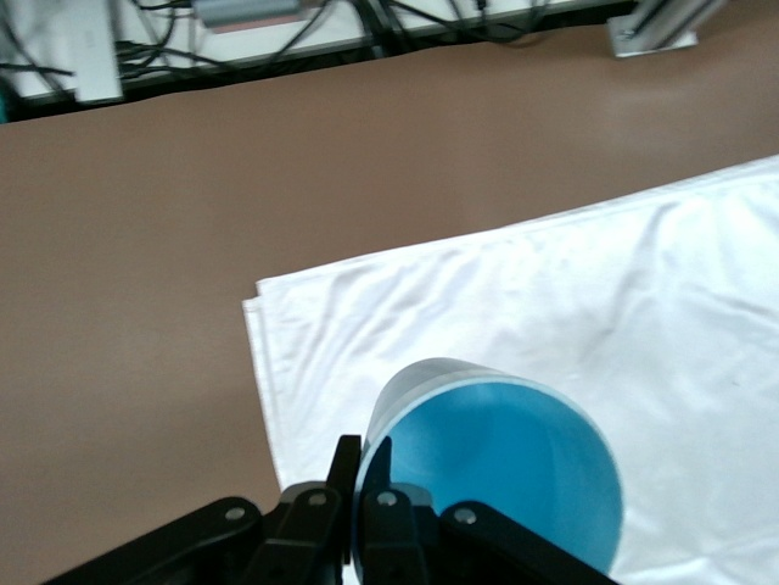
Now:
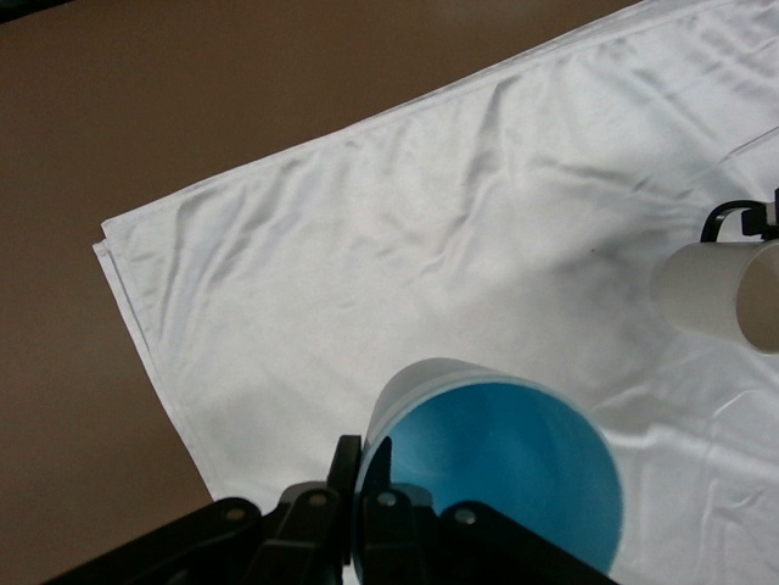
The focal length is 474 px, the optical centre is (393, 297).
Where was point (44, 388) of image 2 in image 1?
[166, 434]
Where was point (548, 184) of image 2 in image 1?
[697, 310]
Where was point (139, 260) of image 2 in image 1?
[287, 322]
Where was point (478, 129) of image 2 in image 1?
[635, 247]
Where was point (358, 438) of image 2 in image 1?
on the gripper
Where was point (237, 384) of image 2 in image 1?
hidden
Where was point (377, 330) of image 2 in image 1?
hidden
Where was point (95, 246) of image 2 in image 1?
[245, 302]
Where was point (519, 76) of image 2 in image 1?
[680, 202]
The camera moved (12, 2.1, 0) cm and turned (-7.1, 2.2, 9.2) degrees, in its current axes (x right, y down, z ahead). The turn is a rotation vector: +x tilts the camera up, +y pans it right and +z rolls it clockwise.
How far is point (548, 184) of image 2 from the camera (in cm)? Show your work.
In image 1: (697, 310)
Lens distortion: small
With the camera's turn undone = (697, 310) rotated by (7.1, -2.2, -9.2) degrees = (669, 205)
Disparity in x = 669 - 548 = 121 px
Pixels from centre = 669 - 393 = 276 px
Depth = (focal length * move right - pixels from centre * move ahead) / disparity = (474 * 12 - 276 * 0) / 121 = (5688 - 0) / 121 = 5688 / 121 = 47.0 cm
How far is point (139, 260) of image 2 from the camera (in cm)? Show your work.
In image 1: (287, 322)
Lens distortion: small
With the camera's turn undone = (287, 322) rotated by (7.1, -2.2, -9.2) degrees = (269, 282)
Disparity in x = 269 - 139 = 130 px
Pixels from centre = 269 - 393 = -124 px
Depth = (focal length * move right - pixels from centre * move ahead) / disparity = (474 * 12 - (-124) * 0) / 130 = (5688 - 0) / 130 = 5688 / 130 = 43.8 cm
